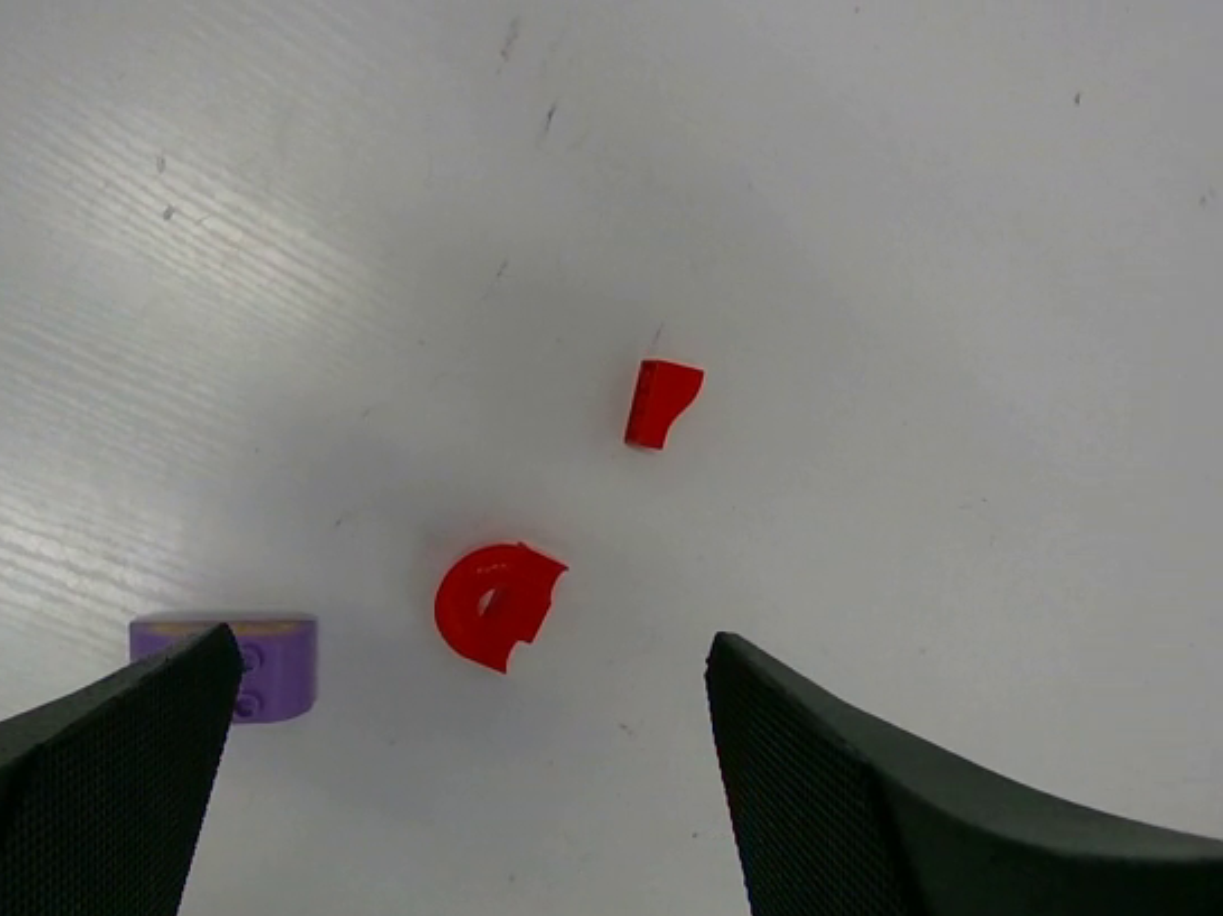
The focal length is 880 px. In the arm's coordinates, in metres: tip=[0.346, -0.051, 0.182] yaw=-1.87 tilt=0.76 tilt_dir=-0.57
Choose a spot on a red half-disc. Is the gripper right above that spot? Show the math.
Red half-disc: pixel (500, 605)
Spot straight below the gripper: (371, 515)
Error right in the picture: about 0.046 m
Error up in the picture: about -0.033 m
Picture right, in the arm's axes = (cos(yaw), sin(yaw)) = (cos(-1.87), sin(-1.87)) = (-0.295, -0.956)
Picture up, in the arm's axes = (-sin(yaw), cos(yaw)) = (0.956, -0.295)
Move = error right * picture right + error up * picture up = 0.046 * (-0.295, -0.956) + (-0.033) * (0.956, -0.295) = (-0.045, -0.034) m
New position = tip + move = (0.346, -0.051) + (-0.045, -0.034) = (0.301, -0.085) m
Distance to move = sqrt((-0.045)^2 + (-0.034)^2) = 0.056 m
Lined up (within 0.02 m)? 0.056 >= 0.02, so no
